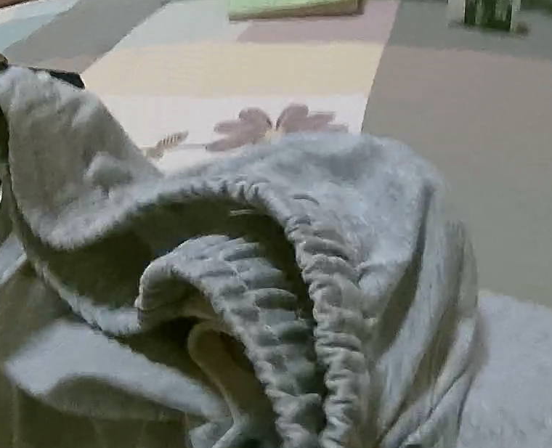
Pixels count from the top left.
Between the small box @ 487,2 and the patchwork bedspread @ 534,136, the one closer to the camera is the patchwork bedspread.
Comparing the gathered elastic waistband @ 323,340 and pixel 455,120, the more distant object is pixel 455,120.
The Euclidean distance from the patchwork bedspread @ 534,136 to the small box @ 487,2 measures 24.0 cm.
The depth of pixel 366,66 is 51.4 cm.
